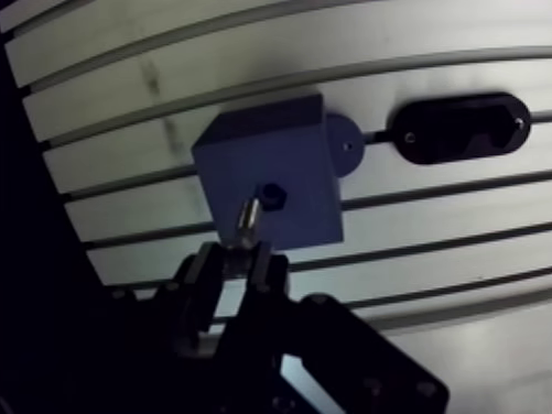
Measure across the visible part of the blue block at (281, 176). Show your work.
Real span ≈ 7.4 cm
Edges: (205, 190), (333, 167)
Span in the image = √((333 - 205)² + (190 - 167)²) = 130 px
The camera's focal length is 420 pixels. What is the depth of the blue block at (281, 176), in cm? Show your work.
Distance from the camera = focal length × real span / span in the image = 420 × 7.4 / 130 = 23.9 cm
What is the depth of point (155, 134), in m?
0.29
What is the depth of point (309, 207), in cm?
24.2
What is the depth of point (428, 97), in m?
0.28
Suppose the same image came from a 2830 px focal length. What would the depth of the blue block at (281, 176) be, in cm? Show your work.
Distance from the camera = focal length × real span / span in the image = 2830 × 7.4 / 130 = 161.1 cm
